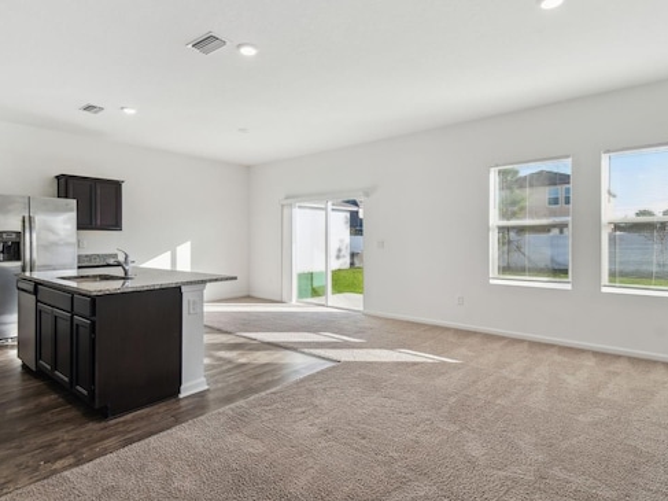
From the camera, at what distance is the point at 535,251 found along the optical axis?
5347 millimetres

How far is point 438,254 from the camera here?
6037mm

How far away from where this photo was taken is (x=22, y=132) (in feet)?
18.7

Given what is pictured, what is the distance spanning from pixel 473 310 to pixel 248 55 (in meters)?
3.97

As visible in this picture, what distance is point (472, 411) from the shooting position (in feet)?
10.6

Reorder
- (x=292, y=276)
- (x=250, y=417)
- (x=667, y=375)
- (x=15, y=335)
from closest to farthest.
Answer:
1. (x=250, y=417)
2. (x=667, y=375)
3. (x=15, y=335)
4. (x=292, y=276)

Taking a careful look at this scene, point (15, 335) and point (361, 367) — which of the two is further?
point (15, 335)

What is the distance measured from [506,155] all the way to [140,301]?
14.3ft

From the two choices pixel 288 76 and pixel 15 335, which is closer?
pixel 288 76

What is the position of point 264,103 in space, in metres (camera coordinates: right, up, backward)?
(-0.77, 1.62, -4.94)

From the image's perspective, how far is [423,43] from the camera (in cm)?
357

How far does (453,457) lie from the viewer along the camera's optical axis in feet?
8.60

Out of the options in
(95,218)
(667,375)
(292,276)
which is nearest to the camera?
(667,375)

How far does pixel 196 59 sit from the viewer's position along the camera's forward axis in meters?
3.81

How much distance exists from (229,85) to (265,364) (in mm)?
2733

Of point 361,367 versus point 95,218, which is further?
point 95,218

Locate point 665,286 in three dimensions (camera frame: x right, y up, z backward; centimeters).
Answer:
(330, -35, -454)

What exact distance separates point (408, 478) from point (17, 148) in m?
6.04

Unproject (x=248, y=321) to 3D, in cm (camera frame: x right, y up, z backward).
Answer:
(-119, -99, -625)

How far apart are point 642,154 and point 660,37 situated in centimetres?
143

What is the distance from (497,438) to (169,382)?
2.35 meters

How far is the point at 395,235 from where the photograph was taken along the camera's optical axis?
650cm

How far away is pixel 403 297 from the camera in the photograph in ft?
21.1
